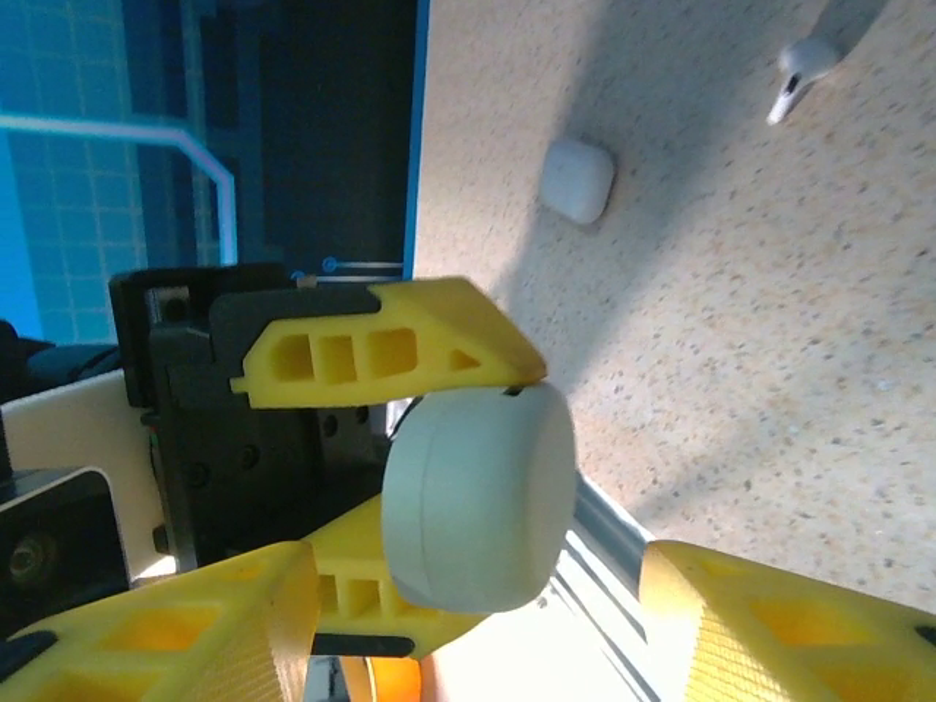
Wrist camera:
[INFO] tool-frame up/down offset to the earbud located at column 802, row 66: 7.6 cm up
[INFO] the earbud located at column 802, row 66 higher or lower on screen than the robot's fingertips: higher
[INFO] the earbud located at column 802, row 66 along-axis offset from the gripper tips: 16.9 cm
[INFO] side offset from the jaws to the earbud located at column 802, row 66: 12.1 cm right
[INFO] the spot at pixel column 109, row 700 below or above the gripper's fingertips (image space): below
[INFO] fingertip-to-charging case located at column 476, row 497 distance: 1.3 cm
